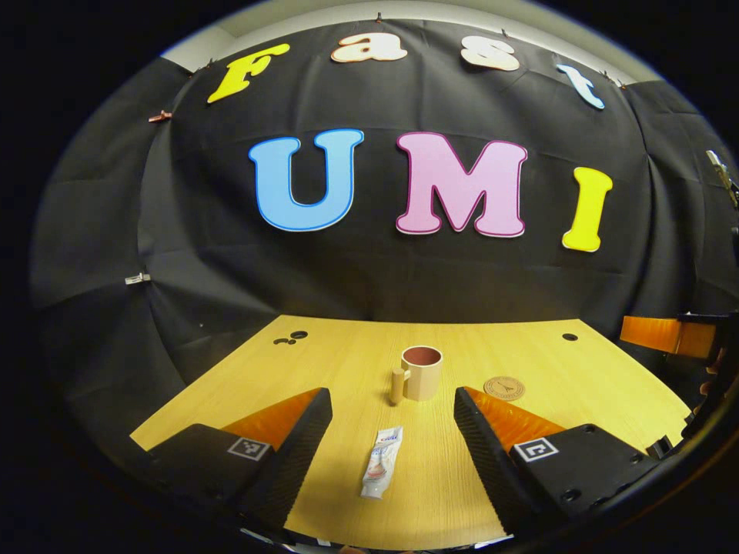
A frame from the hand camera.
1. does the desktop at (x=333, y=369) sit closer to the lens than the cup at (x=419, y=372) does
no
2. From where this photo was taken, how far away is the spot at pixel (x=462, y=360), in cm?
52.4
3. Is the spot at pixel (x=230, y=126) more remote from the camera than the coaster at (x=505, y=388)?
yes
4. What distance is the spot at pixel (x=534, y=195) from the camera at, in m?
0.522
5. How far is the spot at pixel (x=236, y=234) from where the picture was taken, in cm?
68.8
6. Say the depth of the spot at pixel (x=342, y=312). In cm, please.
75.1
